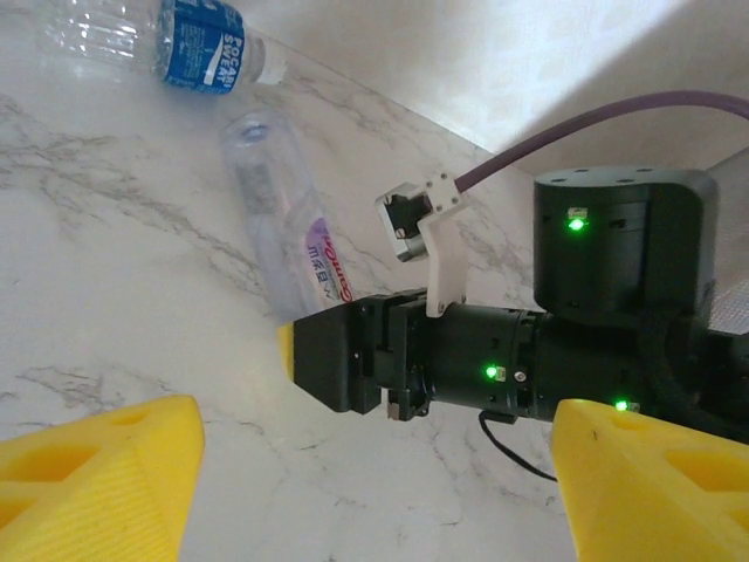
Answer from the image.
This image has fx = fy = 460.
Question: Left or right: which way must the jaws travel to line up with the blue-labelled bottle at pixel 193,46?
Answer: Left.

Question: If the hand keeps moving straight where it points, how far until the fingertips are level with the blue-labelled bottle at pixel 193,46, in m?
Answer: 0.27 meters.

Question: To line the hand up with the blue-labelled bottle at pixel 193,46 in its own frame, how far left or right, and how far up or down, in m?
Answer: Left: 0.13 meters; up: 0.06 meters.

